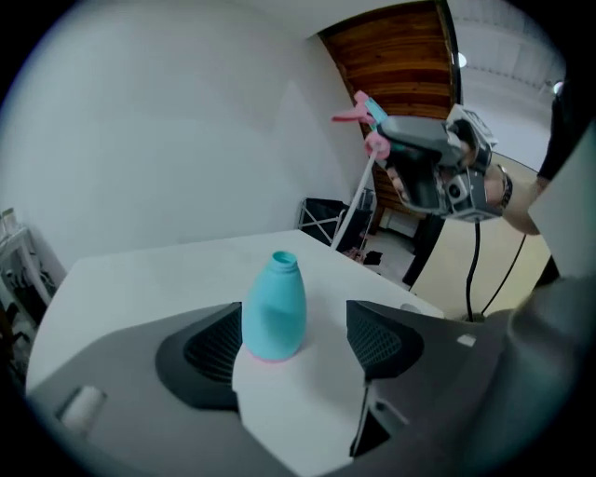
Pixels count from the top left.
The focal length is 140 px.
The camera sees the surface at (282, 153) at a depth of 112.0cm.
The surface at (257, 320) appears at a camera distance of 12.4cm.
The estimated depth of the surface at (337, 192) from the camera is 185.7cm.
distance from the surface at (282, 153) to the surface at (257, 320) is roughly 128.7cm
The camera depth at the surface at (361, 258) is 196.7cm.
